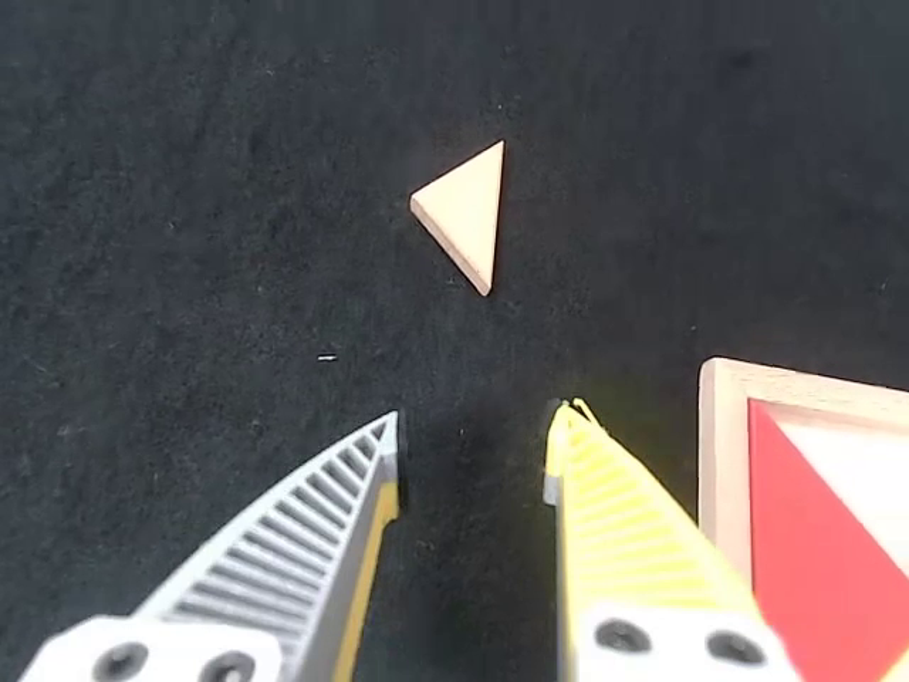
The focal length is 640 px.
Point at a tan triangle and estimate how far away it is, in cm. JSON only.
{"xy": [463, 213], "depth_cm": 18.5}
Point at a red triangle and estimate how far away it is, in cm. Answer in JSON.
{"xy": [823, 512], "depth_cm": 16.8}
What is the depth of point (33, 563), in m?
0.146
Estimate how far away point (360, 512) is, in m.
0.104
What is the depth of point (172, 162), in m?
0.183
